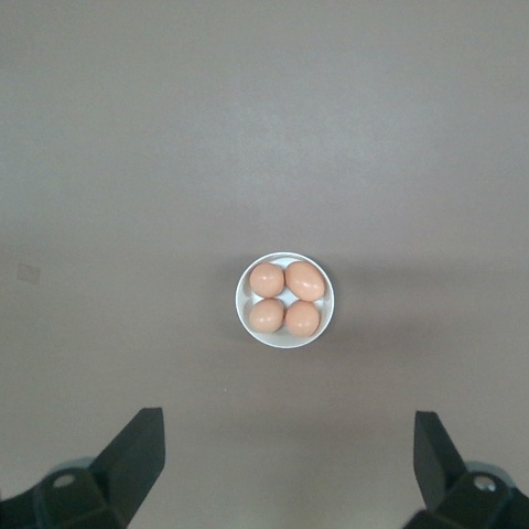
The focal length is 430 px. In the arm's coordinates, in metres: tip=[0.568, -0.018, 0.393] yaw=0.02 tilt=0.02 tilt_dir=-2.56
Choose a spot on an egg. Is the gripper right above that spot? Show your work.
Egg: at (304, 280)
Spot straight below the gripper: (315, 277)
Gap right in the image ≈ -0.013 m
Gap up in the image ≈ -0.004 m
Image right, in the arm's axes = (cos(yaw), sin(yaw)) = (cos(0.02), sin(0.02)) = (1.000, 0.020)
Image up, in the arm's axes = (-sin(yaw), cos(yaw)) = (-0.020, 1.000)
Move = gap right * image right + gap up * image up = -0.013 * (1.000, 0.020) + (-0.004) * (-0.020, 1.000) = (-0.013, -0.004) m
Target = tip + move = (0.568, -0.018) + (-0.013, -0.004) = (0.555, -0.022) m
Distance to move = sqrt((-0.013)^2 + (-0.004)^2) = 0.014 m
Lined up (within 0.02 m)? 0.014 < 0.02, so yes
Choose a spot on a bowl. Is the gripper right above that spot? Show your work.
Bowl: at (280, 338)
Spot straight below the gripper: (315, 277)
Gap right in the image ≈ -0.046 m
Gap up in the image ≈ -0.080 m
Image right, in the arm's axes = (cos(yaw), sin(yaw)) = (cos(0.02), sin(0.02)) = (1.000, 0.020)
Image up, in the arm's axes = (-sin(yaw), cos(yaw)) = (-0.020, 1.000)
Move = gap right * image right + gap up * image up = -0.046 * (1.000, 0.020) + (-0.080) * (-0.020, 1.000) = (-0.044, -0.081) m
Target = tip + move = (0.568, -0.018) + (-0.044, -0.081) = (0.524, -0.099) m
Distance to move = sqrt((-0.044)^2 + (-0.081)^2) = 0.092 m
Lined up (within 0.02 m)? 0.092 >= 0.02, so no
